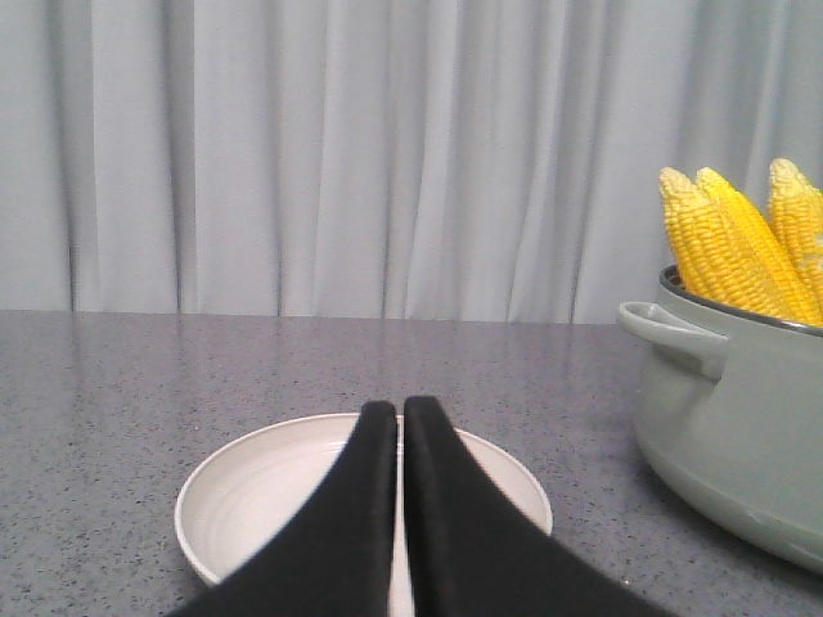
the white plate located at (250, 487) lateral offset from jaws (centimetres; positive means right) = -8.4
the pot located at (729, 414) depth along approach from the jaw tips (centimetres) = 18.4
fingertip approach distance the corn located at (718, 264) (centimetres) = 26.1
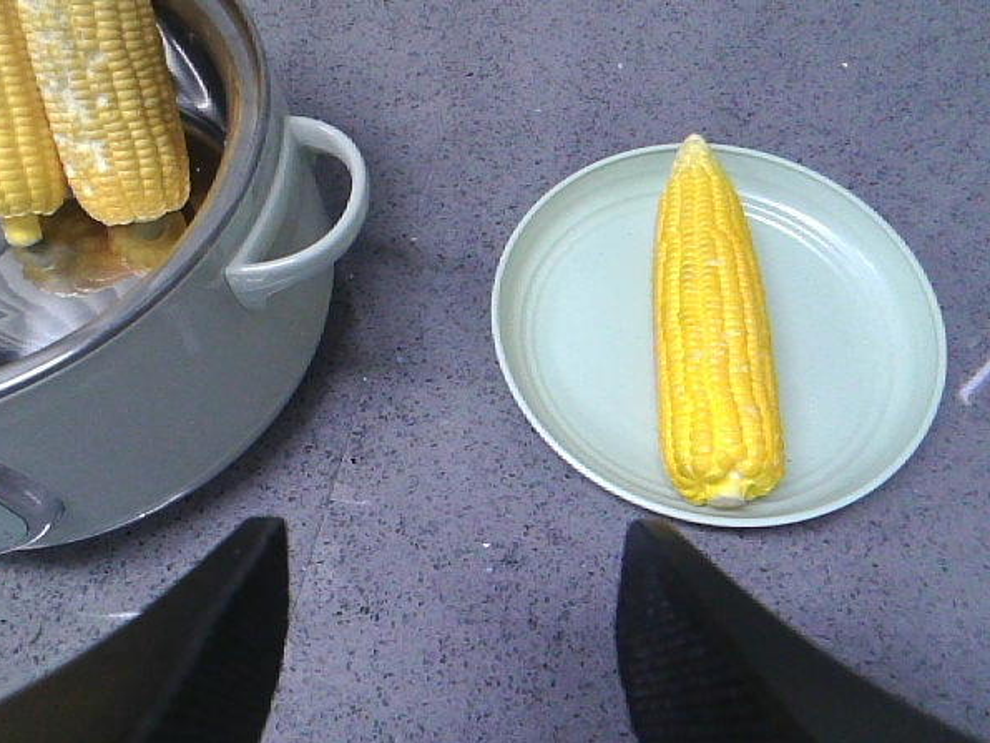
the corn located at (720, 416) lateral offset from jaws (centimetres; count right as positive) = +10.2
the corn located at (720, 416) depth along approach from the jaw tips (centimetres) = 19.1
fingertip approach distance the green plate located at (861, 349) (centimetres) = 24.9
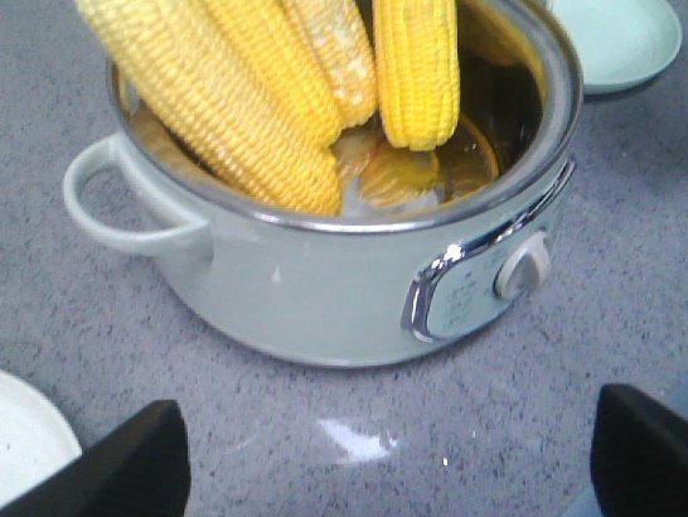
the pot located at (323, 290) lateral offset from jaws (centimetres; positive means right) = -2.8
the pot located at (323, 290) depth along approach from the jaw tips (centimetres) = 16.0
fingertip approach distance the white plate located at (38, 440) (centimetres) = 16.1
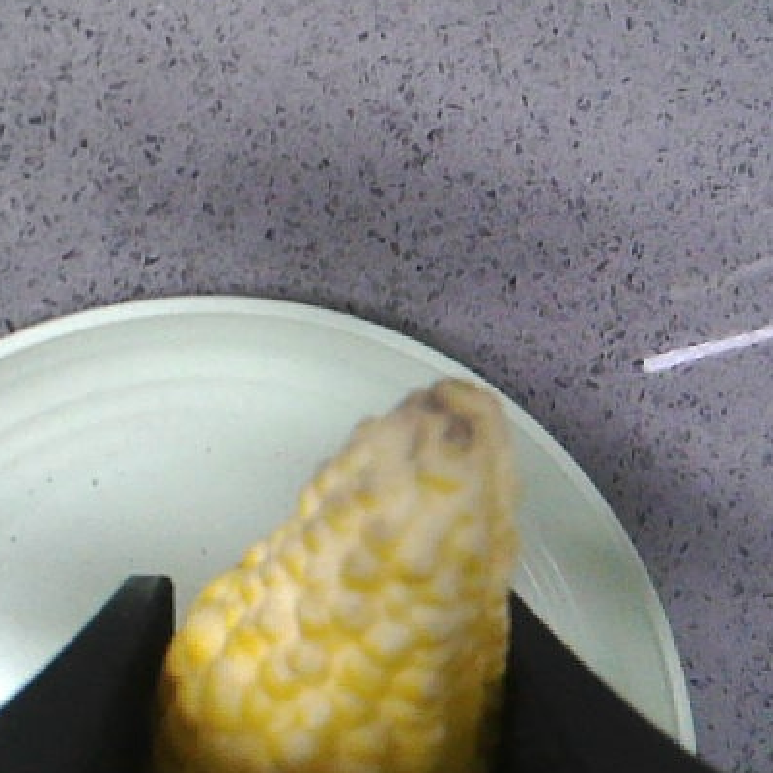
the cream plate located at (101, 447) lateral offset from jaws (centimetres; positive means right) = -4.4
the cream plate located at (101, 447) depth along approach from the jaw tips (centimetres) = 7.6
